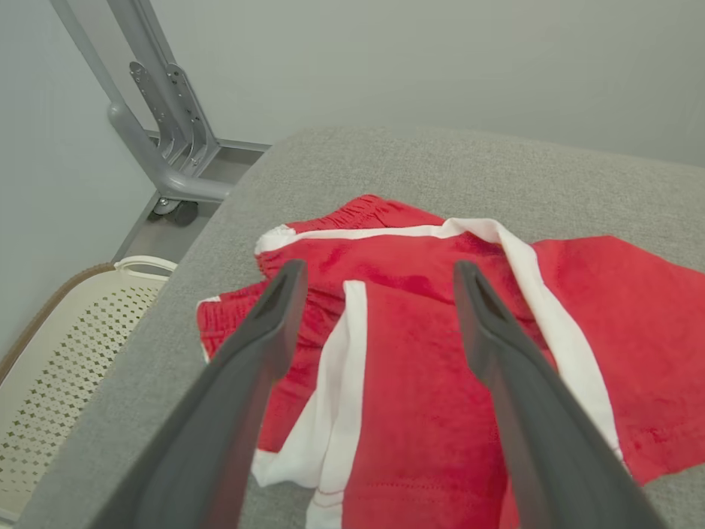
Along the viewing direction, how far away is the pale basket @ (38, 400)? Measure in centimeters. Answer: 41.7 centimeters.
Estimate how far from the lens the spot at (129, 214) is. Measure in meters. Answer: 0.587 meters.
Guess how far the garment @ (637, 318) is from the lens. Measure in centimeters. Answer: 15.2 centimeters.
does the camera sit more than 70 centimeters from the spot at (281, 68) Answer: No.
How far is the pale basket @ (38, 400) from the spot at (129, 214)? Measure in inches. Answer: 11.3 inches.
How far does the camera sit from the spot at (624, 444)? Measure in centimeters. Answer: 13.4 centimeters.
